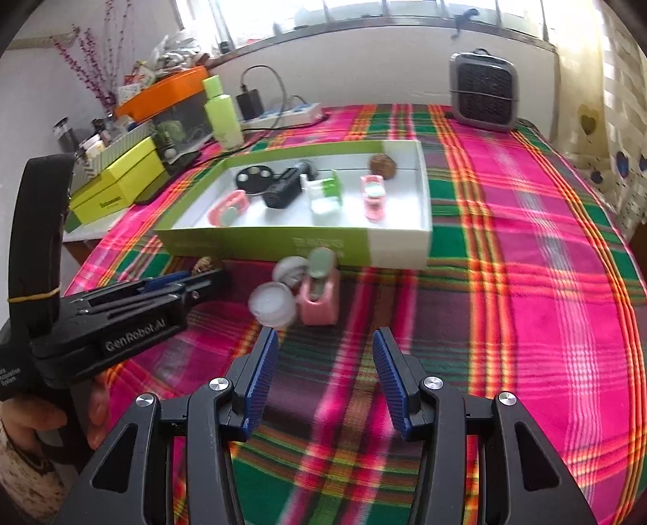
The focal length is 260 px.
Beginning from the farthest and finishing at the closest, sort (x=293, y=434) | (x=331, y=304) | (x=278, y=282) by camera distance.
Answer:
(x=278, y=282)
(x=331, y=304)
(x=293, y=434)

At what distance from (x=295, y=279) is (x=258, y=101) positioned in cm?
50.9

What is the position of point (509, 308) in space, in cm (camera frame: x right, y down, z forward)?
(11.7, 2.8, 13.0)

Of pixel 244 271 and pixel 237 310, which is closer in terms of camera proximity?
pixel 237 310

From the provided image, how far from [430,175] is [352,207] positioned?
9.9cm

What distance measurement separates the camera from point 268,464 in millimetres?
101

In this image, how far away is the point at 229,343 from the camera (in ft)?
0.516

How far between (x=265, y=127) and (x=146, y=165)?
0.902 feet

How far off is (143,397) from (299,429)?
8.1 centimetres

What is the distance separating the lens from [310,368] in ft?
0.447

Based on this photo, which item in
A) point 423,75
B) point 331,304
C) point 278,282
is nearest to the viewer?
point 331,304

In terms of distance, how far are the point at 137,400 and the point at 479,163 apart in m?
0.351

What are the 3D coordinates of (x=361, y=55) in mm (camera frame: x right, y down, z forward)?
(91, -494, 465)

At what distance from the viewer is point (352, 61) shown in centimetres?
48.1

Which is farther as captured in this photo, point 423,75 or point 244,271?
point 423,75

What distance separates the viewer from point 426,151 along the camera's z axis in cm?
28.4

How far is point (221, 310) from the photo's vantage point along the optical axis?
0.586 feet

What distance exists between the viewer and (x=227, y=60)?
526 mm

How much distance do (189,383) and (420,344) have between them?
5.76 inches

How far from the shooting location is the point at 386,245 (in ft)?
0.513

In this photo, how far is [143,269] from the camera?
24.1 centimetres

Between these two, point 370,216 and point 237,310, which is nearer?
point 237,310

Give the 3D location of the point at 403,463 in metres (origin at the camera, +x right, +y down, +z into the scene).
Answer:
(0.038, 0.095, 0.090)
